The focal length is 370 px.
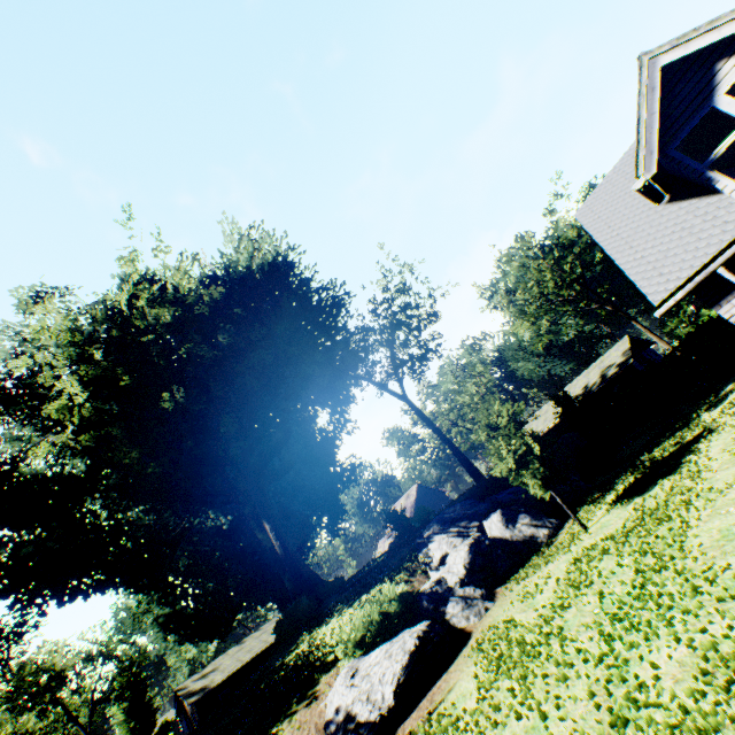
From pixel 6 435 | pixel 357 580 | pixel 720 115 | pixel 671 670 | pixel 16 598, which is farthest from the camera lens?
pixel 6 435

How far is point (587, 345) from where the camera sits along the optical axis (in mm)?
79812

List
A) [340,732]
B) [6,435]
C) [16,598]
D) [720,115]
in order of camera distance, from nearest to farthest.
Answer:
1. [340,732]
2. [720,115]
3. [16,598]
4. [6,435]

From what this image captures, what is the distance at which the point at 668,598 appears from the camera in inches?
222

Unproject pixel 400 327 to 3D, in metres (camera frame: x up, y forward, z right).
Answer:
(3.08, 28.55, 2.54)

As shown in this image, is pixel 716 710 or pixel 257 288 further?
pixel 257 288

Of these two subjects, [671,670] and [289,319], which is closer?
[671,670]

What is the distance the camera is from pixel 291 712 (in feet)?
35.0

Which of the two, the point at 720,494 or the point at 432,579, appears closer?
the point at 720,494

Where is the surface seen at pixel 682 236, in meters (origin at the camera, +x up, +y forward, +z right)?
(2.78, 7.77, 6.66)

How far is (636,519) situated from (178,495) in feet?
73.0

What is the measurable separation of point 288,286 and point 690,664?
88.8 ft

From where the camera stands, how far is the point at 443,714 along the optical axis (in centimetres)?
739

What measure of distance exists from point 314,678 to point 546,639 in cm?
832

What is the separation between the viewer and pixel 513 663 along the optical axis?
7.27m

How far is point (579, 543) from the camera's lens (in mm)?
11117

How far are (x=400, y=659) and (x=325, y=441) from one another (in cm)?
3100

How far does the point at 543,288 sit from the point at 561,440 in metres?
28.3

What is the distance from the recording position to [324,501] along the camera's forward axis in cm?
4406

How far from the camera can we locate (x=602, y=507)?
1295 cm

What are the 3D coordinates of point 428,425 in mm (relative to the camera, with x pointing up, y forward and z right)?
(-4278, 27109, 4532)

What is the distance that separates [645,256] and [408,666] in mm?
11712

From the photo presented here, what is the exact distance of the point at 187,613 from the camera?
1259 inches
